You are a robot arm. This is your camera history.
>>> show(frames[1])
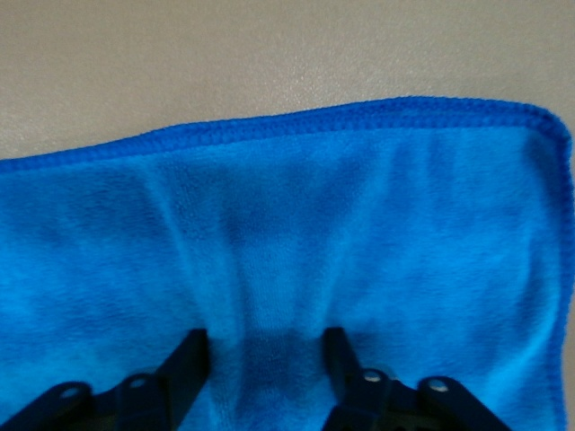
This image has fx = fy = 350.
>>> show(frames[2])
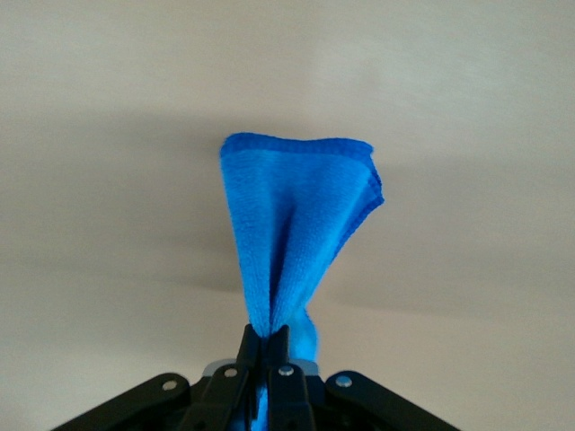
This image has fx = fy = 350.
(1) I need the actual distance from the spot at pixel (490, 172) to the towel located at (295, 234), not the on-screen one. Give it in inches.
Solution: 9.4 inches
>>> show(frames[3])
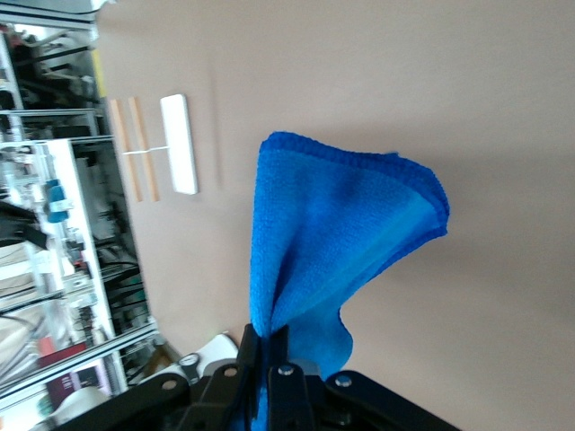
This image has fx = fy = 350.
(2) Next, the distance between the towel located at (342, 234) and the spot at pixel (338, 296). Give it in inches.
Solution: 1.1 inches
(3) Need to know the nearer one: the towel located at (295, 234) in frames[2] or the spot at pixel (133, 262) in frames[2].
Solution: the towel located at (295, 234) in frames[2]
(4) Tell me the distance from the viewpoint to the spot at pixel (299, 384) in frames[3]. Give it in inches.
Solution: 4.3 inches
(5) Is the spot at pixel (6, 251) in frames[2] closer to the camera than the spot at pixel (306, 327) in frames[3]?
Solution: no
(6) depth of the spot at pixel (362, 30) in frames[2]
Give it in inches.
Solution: 11.3 inches
